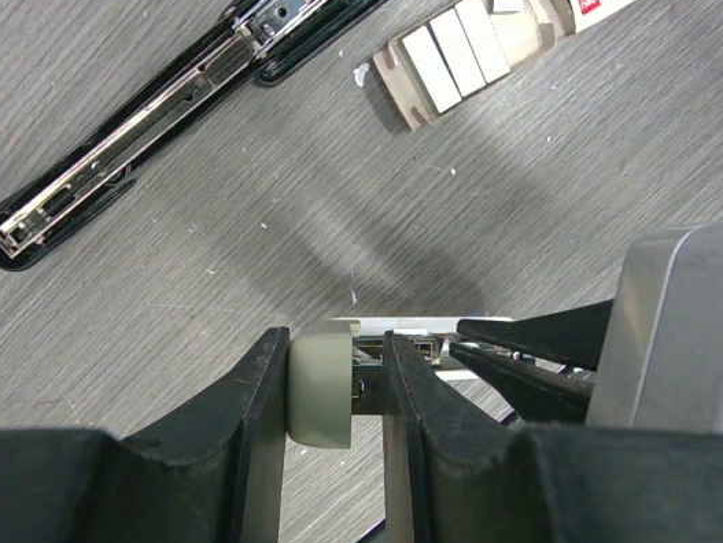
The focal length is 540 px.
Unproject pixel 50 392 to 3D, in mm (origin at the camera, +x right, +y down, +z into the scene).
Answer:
(-159, 62, 265)

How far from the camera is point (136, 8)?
0.224 metres

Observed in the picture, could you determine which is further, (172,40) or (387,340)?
(172,40)

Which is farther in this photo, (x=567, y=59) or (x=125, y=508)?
(x=567, y=59)

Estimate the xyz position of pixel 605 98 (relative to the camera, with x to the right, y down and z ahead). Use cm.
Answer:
(11.8, -8.4, 26.5)

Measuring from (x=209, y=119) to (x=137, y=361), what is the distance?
0.125 meters

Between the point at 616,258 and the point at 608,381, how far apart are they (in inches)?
7.52

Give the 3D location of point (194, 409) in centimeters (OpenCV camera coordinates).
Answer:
(-2.7, 2.3, 8.6)

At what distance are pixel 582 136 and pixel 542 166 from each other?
0.94 inches

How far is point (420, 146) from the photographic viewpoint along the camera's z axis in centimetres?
25.8

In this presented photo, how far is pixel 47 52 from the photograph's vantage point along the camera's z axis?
0.223 meters

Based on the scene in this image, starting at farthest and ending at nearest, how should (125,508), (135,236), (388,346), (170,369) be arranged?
(170,369) → (135,236) → (388,346) → (125,508)

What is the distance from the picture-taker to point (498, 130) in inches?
10.29

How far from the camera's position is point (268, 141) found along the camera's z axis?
0.810ft

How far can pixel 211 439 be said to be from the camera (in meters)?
0.072

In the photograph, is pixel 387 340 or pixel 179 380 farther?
pixel 179 380

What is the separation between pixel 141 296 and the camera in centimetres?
25.8

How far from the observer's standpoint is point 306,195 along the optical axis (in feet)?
0.841

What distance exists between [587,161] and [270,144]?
6.15 inches

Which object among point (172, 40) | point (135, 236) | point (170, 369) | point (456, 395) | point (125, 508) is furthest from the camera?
point (170, 369)

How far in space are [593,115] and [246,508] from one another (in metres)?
0.257

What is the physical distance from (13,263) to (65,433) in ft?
0.742

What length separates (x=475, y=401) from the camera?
302 mm
